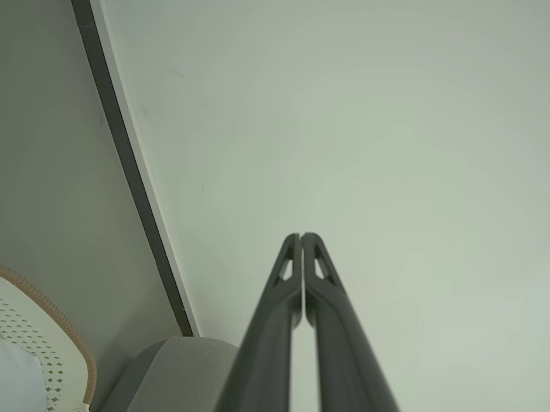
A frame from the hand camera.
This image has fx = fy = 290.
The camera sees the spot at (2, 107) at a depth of 18.7 in.
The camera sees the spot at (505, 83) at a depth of 22.2 in.
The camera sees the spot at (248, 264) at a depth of 33.4 in.
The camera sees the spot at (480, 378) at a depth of 37.3 in.
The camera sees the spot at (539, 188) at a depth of 25.1 in.
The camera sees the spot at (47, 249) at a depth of 21.4 in.
